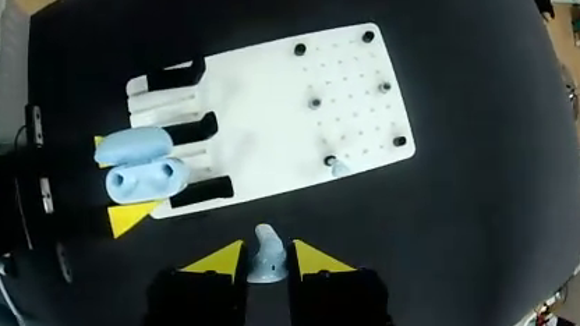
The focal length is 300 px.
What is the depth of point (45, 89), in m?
0.306
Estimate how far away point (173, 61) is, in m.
0.312
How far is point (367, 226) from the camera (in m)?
0.300
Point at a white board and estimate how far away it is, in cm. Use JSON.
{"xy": [272, 144], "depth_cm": 30.0}
